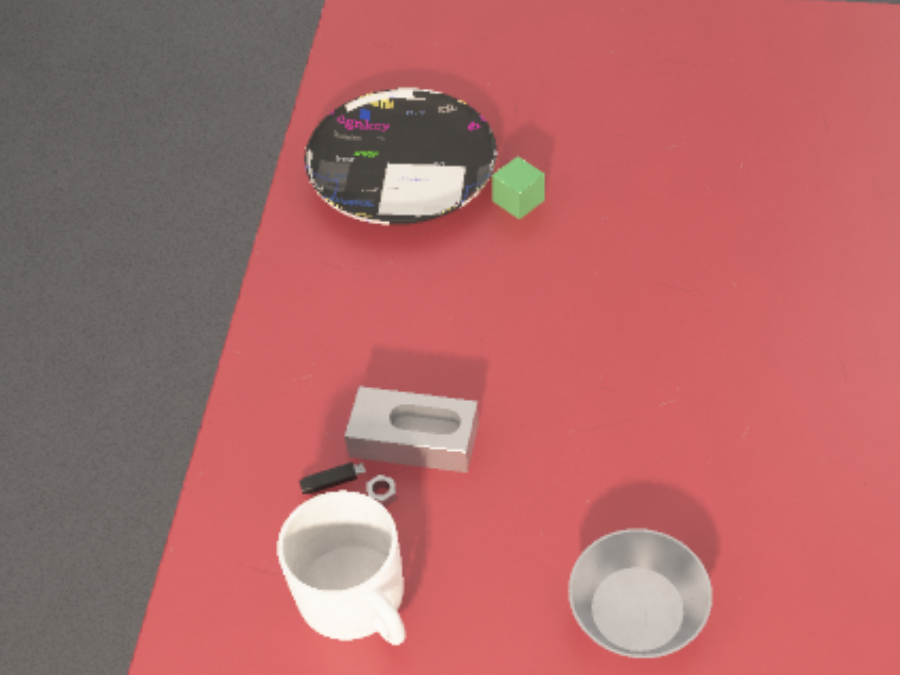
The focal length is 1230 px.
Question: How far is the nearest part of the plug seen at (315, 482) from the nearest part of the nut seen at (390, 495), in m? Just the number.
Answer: 0.012

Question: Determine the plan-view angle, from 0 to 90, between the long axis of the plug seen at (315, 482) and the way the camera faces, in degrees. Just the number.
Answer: 75

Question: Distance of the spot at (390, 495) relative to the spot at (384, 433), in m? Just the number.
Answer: 0.045

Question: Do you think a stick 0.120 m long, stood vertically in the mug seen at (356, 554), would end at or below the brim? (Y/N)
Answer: N

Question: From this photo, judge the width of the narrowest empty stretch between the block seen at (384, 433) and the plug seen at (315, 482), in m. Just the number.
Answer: 0.006

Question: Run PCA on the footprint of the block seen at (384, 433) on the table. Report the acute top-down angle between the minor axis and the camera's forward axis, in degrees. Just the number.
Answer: 11

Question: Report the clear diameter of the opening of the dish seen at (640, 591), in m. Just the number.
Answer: 0.089

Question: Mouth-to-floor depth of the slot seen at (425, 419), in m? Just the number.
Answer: 0.014

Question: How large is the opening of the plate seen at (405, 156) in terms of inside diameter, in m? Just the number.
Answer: 0.159

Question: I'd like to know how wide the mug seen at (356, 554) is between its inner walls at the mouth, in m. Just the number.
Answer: 0.069

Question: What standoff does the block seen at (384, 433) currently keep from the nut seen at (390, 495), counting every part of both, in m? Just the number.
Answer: 0.017

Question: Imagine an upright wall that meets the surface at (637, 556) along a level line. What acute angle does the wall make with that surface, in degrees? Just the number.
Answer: 32

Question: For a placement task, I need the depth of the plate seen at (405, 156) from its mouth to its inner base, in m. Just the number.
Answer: 0.014

